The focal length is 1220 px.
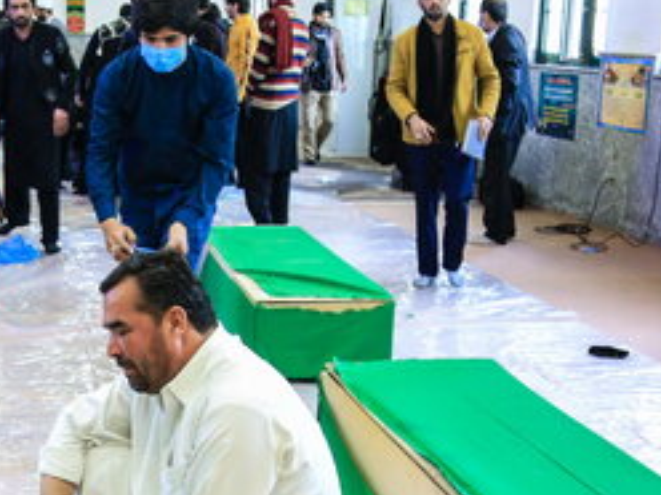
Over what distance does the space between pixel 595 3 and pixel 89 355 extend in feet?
16.8

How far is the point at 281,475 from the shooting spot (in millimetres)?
1936

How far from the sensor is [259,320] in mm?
4159

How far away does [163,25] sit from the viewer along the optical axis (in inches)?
148

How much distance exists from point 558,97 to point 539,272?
2.49m

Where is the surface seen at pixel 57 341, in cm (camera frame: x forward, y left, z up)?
(471, 108, -37)

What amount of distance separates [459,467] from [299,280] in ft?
6.29

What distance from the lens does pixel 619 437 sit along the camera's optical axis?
3.95 metres

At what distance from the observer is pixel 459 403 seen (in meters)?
3.09

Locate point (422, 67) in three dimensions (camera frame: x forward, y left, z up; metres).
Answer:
(5.67, -0.40, 0.80)

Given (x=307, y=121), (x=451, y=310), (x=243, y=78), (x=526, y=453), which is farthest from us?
(x=307, y=121)

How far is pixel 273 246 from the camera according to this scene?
503 cm

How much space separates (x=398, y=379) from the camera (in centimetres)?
324

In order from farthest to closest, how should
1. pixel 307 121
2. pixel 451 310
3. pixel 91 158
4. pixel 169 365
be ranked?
pixel 307 121 > pixel 451 310 > pixel 91 158 > pixel 169 365

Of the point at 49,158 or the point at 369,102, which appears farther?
the point at 369,102

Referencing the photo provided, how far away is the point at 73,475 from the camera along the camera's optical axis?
2172mm

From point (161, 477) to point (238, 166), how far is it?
5.36 m

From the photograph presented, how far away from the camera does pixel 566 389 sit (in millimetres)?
4438

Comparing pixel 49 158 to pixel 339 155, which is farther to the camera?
pixel 339 155

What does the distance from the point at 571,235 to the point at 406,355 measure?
133 inches

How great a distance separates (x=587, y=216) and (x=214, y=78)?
4874mm

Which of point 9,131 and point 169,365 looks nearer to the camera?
point 169,365

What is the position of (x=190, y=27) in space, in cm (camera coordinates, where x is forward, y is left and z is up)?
(390, 45, 69)
